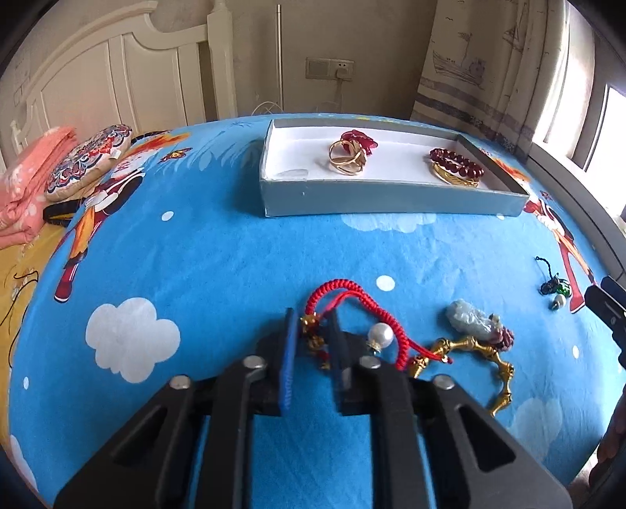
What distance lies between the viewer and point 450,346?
113 millimetres

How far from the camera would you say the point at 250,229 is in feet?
0.591

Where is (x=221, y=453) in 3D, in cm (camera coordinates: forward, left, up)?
(3.7, 1.9, -4.2)

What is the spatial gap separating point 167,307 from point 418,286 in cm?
16.5

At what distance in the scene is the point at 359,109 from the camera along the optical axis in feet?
2.669

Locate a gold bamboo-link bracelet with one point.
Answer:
(483, 362)

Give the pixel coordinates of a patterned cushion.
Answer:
(90,160)

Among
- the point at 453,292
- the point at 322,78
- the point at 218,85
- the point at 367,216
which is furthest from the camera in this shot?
the point at 322,78

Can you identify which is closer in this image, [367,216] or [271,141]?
[367,216]

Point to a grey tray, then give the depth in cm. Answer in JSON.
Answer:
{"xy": [391, 195], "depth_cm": 18.0}

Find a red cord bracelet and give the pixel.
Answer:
(336, 291)

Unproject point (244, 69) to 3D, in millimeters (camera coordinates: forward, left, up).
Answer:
(656, 246, 687)

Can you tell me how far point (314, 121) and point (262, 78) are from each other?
0.657 metres

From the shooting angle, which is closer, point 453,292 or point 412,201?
point 453,292

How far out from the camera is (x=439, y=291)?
0.146 metres

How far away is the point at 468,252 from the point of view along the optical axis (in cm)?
17.0

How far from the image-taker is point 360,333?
0.127 metres

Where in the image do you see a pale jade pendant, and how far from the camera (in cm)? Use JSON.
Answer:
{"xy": [469, 319], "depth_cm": 11.7}

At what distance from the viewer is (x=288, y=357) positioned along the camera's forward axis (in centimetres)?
7.7

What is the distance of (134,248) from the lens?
167 mm

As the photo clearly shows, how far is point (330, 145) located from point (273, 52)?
2.292ft

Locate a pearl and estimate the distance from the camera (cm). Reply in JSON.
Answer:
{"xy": [381, 335], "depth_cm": 11.6}

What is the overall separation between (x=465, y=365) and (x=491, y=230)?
15.0 centimetres
